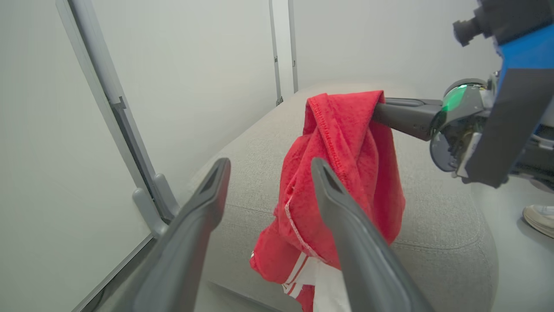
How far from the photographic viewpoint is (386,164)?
20.2cm

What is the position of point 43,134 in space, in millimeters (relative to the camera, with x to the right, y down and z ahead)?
(-494, -30, 422)

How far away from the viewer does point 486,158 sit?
0.120 meters

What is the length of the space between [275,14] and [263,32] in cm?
18.6

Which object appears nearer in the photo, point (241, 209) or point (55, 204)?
point (241, 209)

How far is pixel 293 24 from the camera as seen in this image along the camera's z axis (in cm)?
132.6

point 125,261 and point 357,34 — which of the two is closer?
point 125,261

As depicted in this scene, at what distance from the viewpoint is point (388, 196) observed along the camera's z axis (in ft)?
0.680

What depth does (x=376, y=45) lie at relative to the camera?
1.155 metres

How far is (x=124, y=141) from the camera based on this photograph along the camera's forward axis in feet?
1.935

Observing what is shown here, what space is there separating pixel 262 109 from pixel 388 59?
0.776 metres

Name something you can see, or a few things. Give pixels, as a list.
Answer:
- pale shoe [539,219]

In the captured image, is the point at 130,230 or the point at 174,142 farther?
the point at 174,142

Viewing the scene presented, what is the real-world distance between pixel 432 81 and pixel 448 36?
221mm

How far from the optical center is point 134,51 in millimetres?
586

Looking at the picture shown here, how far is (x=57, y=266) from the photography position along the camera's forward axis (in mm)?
454

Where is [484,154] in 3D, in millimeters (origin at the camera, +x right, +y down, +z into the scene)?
(121, 3, 120)

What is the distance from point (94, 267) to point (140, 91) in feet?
1.619
